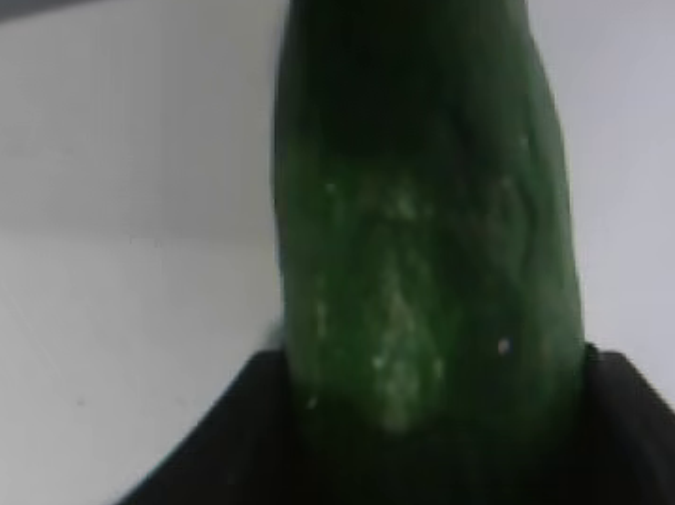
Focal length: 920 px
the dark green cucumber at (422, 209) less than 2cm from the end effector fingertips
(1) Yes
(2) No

2

